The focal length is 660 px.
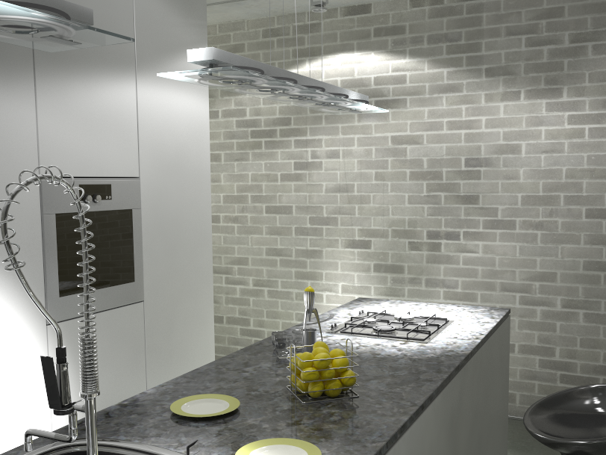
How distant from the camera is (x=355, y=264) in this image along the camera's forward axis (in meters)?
5.12

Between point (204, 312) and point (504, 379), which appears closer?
point (504, 379)

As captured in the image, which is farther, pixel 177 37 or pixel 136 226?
pixel 177 37

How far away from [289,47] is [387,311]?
257cm

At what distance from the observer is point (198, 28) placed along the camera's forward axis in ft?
13.8

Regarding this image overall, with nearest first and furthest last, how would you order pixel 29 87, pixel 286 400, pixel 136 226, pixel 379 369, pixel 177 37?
pixel 286 400, pixel 379 369, pixel 29 87, pixel 136 226, pixel 177 37

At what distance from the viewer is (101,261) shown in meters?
3.45

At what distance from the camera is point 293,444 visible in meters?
1.71

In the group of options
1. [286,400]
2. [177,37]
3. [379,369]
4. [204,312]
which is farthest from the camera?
[204,312]

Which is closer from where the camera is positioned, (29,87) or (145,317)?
(29,87)

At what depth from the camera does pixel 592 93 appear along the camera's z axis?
14.1ft

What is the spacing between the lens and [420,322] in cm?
327

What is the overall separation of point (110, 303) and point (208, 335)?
0.98m

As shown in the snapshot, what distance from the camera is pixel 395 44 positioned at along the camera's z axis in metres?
4.87

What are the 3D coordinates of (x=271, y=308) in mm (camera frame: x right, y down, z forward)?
(-264, 677, 5487)

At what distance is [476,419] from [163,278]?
1.98 m

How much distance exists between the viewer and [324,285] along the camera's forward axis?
5.25 metres

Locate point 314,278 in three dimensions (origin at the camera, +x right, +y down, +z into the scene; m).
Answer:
(0.09, 0.41, 5.29)

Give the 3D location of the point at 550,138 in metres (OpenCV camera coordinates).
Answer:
(1.66, -0.59, 4.44)

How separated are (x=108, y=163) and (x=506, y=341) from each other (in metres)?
2.33

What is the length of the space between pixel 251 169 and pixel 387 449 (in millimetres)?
3881

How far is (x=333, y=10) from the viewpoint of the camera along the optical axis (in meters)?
5.07

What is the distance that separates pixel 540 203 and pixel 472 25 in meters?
1.32
